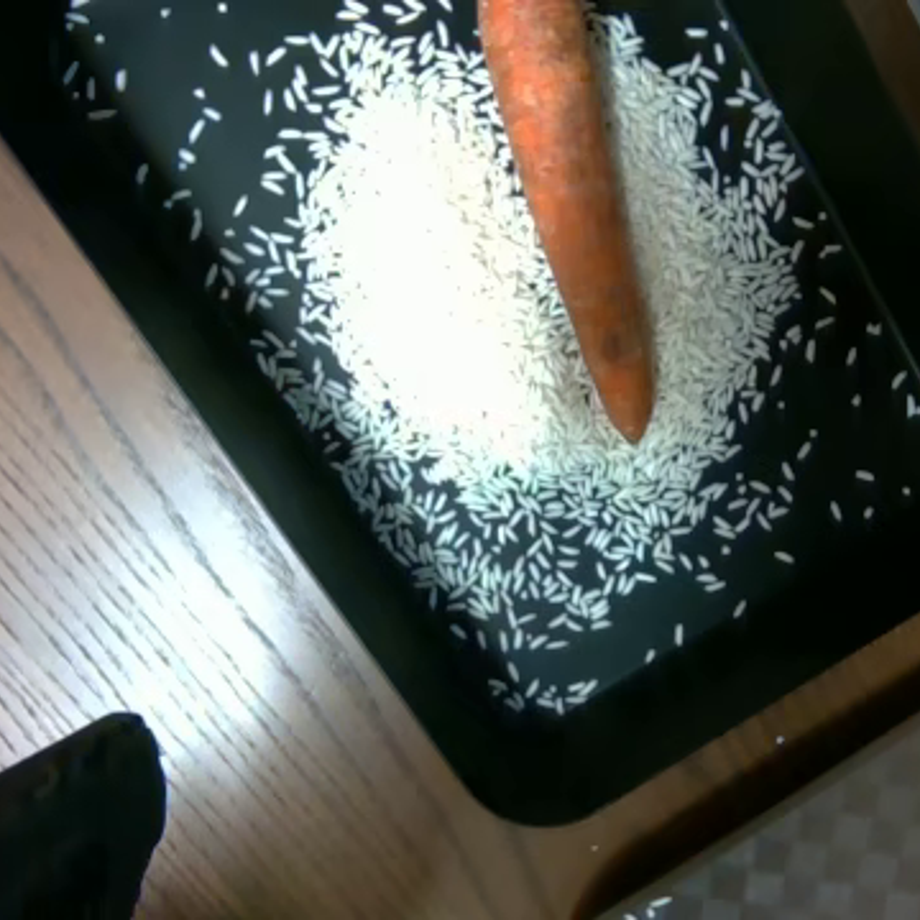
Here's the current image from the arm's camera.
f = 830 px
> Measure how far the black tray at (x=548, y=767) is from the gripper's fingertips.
17 cm
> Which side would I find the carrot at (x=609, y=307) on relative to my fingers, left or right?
right
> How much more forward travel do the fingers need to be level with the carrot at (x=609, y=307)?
15 cm
